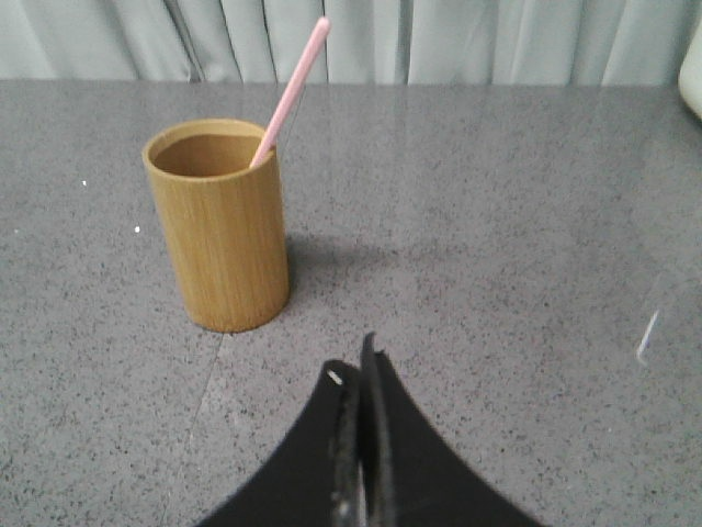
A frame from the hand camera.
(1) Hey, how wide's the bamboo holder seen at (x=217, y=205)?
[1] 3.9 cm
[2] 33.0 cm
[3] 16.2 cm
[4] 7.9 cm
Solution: [4]
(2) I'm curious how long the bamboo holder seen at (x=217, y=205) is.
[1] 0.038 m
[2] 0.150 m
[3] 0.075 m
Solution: [2]
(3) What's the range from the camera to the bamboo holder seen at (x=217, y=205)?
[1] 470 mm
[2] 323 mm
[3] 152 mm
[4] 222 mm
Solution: [2]
